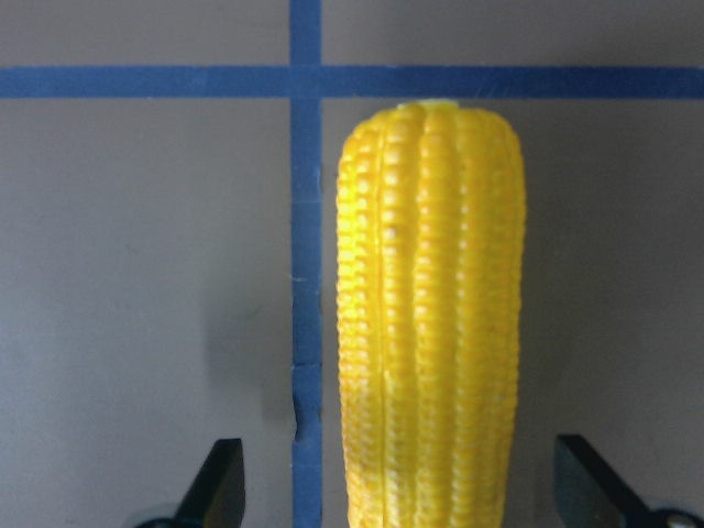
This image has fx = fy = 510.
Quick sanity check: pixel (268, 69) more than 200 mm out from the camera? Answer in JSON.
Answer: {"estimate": false}
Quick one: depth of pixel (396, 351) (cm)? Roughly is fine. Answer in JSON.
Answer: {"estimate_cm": 13}
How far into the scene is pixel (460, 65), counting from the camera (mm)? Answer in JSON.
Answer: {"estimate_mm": 159}
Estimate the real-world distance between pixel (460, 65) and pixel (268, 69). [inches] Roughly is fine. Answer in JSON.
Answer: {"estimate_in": 2}
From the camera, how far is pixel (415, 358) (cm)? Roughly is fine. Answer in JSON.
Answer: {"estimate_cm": 13}
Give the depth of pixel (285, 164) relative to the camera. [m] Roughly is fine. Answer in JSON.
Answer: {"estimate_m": 0.16}
